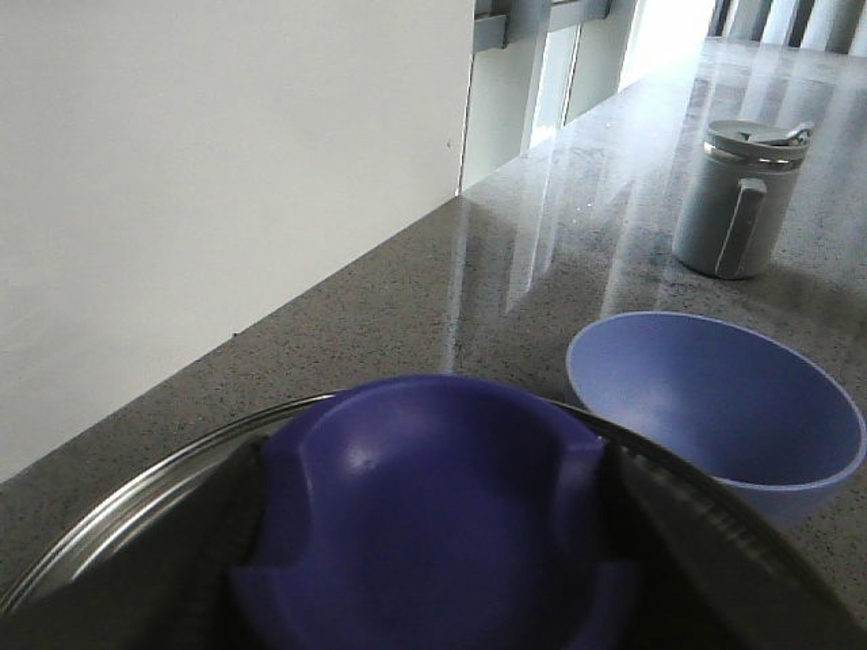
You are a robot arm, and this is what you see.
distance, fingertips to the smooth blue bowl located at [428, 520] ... 0.8 centimetres
